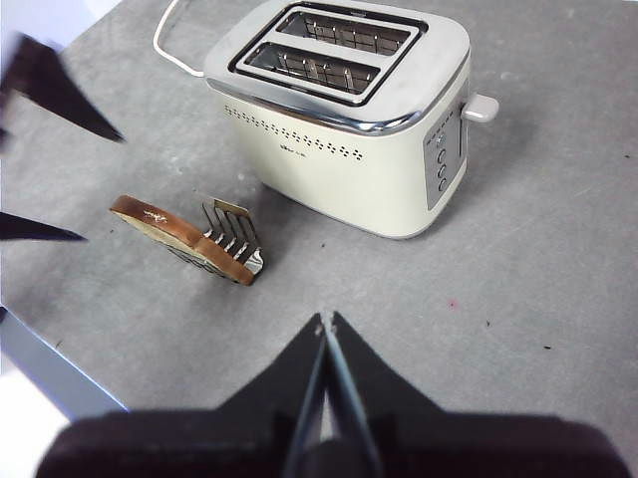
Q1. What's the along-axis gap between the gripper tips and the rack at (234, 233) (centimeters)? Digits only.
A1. 40.9

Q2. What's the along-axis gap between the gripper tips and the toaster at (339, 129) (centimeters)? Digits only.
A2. 27.7

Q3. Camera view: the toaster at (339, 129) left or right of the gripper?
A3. right

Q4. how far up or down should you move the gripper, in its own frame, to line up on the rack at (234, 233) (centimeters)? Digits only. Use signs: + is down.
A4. 12.2

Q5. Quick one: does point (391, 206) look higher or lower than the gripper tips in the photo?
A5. higher

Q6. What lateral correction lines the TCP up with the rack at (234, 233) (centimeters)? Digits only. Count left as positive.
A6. 11.3

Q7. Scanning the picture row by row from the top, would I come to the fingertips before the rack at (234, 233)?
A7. no

